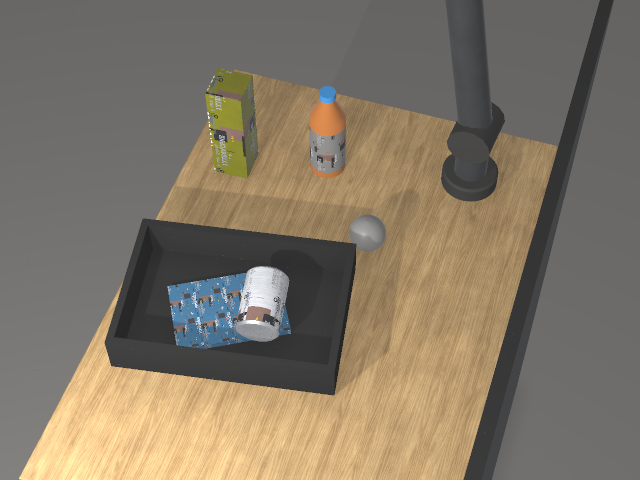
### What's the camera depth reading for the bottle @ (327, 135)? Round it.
2.1 meters, roughly.

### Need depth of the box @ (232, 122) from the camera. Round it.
The camera is 2.1 meters from the box @ (232, 122).

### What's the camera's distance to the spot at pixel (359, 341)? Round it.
Maybe 2.0 meters.

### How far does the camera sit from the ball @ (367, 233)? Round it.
2.1 meters.

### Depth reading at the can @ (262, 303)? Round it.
2.0 meters.

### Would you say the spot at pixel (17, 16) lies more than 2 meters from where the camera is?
Yes.

